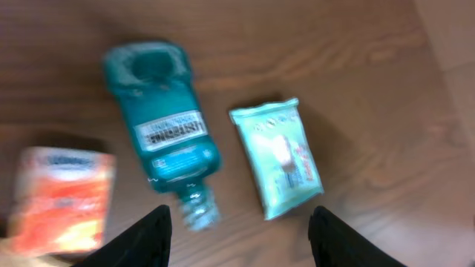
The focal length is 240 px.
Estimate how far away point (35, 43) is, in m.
0.204
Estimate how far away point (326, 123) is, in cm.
35.5
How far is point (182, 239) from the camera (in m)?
0.231
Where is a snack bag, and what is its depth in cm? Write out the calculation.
Pixel: (268, 122)
Edges: (262, 104), (297, 205)
Span in pixels = √((297 - 262)² + (205 - 104)²) = 107 px
True span ≈ 11.9 cm
Distance from the camera = focal length · true span / span in pixels = 240 · 11.9 / 107 = 26.7 cm
